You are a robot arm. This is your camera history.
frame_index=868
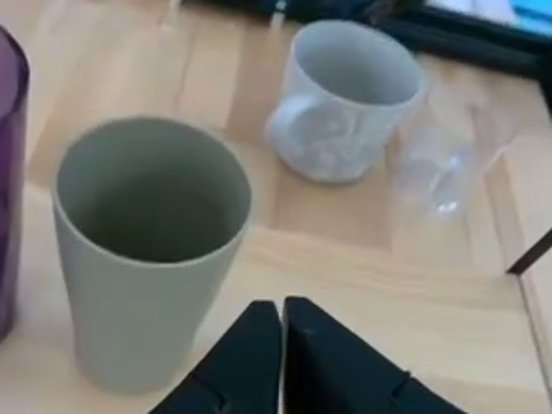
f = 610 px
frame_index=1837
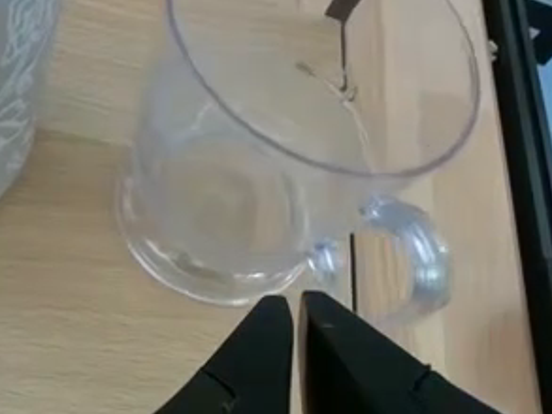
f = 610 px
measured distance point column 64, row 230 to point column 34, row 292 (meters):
0.021
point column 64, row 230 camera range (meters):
0.173
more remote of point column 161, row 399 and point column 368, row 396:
point column 161, row 399
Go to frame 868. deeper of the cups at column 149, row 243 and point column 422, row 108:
point column 422, row 108
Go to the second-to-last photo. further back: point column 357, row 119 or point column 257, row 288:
point column 357, row 119
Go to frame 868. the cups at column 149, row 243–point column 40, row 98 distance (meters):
0.264
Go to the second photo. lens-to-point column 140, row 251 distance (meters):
0.179
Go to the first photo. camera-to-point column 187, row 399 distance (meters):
0.067
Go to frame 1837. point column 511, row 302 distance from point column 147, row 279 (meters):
0.180
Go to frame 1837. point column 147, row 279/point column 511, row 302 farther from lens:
point column 511, row 302
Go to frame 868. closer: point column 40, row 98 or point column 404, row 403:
point column 404, row 403
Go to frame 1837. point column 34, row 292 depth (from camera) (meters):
0.161
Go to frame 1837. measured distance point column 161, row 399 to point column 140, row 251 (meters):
0.044
